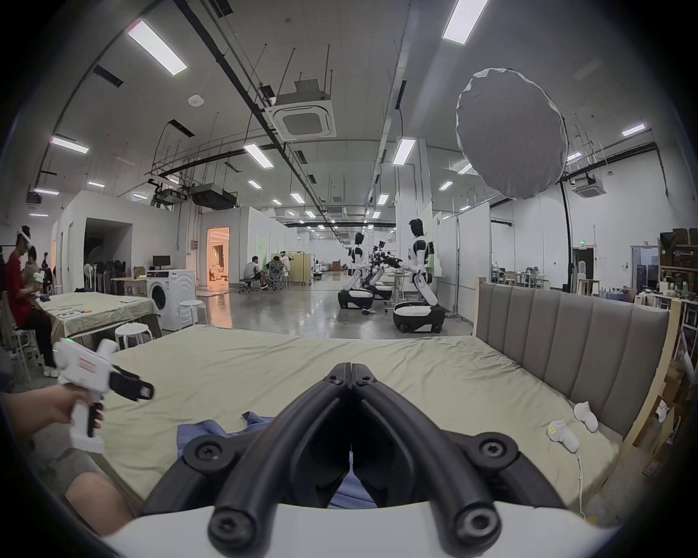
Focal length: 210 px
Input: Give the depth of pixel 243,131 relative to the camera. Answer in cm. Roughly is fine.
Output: ~497 cm
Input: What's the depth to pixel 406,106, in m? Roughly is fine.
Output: ~4.32 m
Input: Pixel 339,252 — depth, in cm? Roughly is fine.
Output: ~858 cm
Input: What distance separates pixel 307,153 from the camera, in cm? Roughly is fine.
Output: ~697 cm
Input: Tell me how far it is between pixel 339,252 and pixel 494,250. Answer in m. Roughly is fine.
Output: ~8.74 m
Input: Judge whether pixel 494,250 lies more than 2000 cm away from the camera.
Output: no
